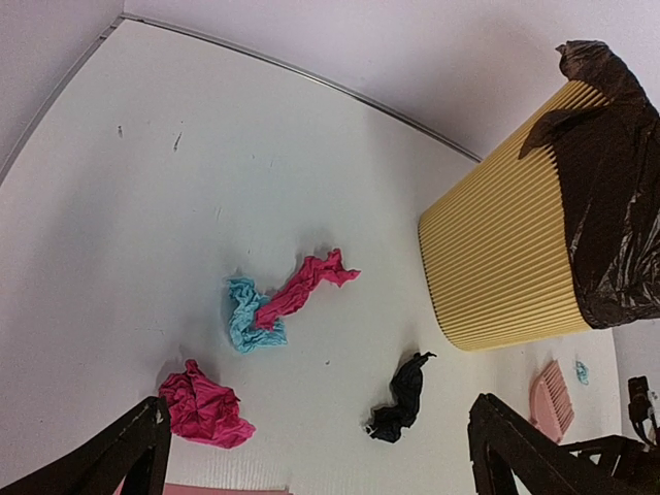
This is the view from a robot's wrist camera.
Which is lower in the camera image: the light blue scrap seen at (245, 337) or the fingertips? the fingertips
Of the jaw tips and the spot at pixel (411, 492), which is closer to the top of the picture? the jaw tips
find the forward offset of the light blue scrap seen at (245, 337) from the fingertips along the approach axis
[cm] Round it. 15 centimeters
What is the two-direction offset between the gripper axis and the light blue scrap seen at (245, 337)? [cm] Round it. 6 centimeters to the left and 10 centimeters down
